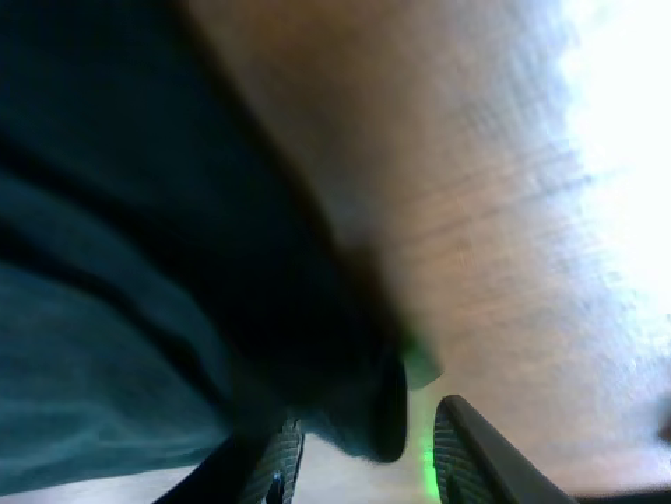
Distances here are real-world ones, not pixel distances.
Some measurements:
line length the spot at pixel (345, 259) to the spot at pixel (11, 402): 84 mm
depth of the spot at pixel (116, 452): 128 mm
proximity winner the spot at pixel (345, 259) vs the spot at pixel (211, 399): the spot at pixel (345, 259)
more distant of the spot at pixel (664, 315) / the spot at pixel (603, 416): the spot at pixel (603, 416)
depth at the spot at pixel (77, 436): 117 mm
the spot at pixel (11, 402) range from camera: 98 mm
